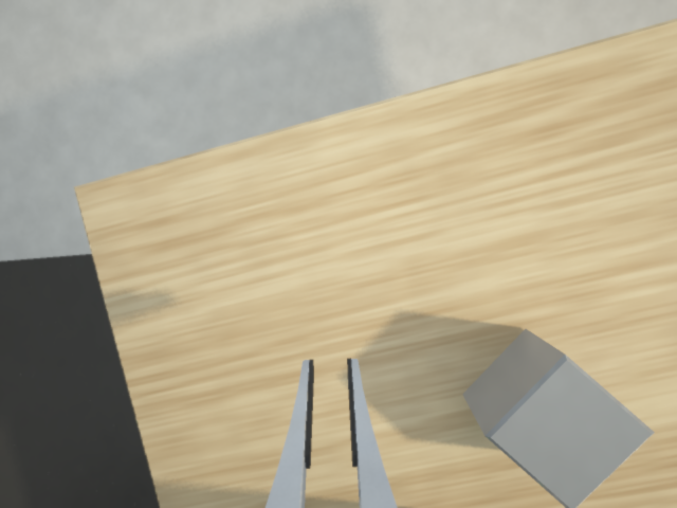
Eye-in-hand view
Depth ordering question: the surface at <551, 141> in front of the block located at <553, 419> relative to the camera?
No.
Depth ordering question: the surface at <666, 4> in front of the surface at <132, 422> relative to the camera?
No.
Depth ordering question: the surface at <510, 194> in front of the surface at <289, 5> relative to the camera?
Yes.
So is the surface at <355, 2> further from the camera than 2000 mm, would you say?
No.
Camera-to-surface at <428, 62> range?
Around 866 mm.
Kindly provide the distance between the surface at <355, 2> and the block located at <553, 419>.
Around 924 mm.
